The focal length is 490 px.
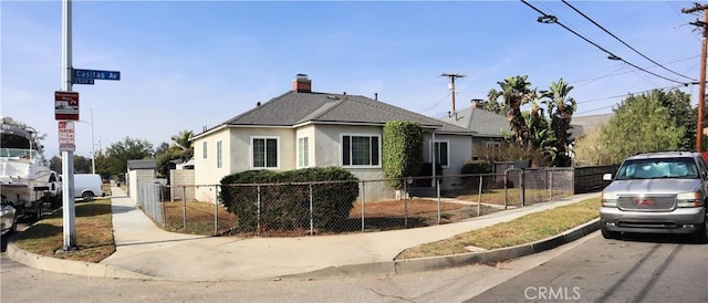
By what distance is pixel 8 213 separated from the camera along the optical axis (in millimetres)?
11445

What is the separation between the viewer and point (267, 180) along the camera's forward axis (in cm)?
1071

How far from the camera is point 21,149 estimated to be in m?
17.3

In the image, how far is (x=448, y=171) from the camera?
23.0 metres

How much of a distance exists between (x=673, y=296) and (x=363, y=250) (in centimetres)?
459

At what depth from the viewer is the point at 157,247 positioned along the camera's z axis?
959 cm

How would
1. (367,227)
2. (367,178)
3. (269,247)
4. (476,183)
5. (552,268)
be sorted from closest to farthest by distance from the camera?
1. (552,268)
2. (269,247)
3. (367,227)
4. (367,178)
5. (476,183)

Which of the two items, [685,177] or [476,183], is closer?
[685,177]

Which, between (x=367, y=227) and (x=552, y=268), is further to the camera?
(x=367, y=227)

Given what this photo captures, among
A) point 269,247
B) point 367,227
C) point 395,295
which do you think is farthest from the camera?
point 367,227

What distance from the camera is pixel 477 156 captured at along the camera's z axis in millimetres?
26969

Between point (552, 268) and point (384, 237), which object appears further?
point (384, 237)

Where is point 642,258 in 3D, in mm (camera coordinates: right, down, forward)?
(4744, 1757, 8039)

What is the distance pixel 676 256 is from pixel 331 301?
19.8ft

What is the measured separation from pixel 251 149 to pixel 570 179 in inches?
515

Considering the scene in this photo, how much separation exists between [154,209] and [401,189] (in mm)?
9219

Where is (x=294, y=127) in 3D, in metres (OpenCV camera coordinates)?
(-2.47, -0.99, 20.38)

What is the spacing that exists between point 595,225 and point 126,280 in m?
10.2

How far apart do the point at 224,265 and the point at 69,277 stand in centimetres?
245

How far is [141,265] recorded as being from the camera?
789 centimetres

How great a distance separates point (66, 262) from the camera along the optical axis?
8.14m

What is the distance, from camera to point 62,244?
977 centimetres

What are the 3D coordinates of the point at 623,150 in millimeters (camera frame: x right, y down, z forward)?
(15859, -33, 28750)
